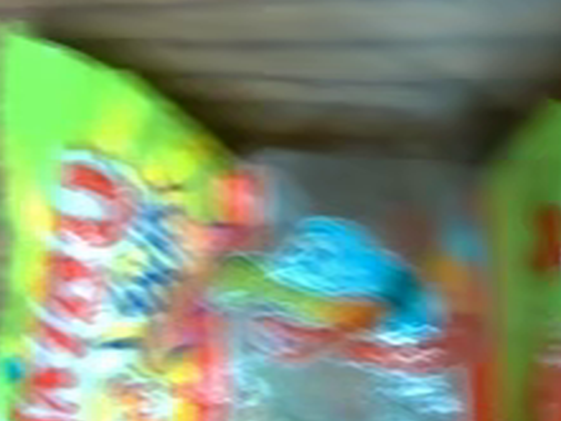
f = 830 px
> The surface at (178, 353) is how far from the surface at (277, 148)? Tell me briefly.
5.5 cm
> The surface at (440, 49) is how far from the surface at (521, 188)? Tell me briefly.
4.0 cm
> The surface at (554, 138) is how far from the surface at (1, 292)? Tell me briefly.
17.1 cm
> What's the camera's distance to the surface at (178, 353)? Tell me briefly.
About 20.2 cm from the camera.
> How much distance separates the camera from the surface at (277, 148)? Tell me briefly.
Looks like 20.7 cm.
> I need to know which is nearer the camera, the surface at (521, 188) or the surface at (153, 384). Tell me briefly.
Should be the surface at (521, 188).
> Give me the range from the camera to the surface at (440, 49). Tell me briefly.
Estimated at 18.3 cm.
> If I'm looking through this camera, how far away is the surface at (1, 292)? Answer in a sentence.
I'd say 25.7 cm.
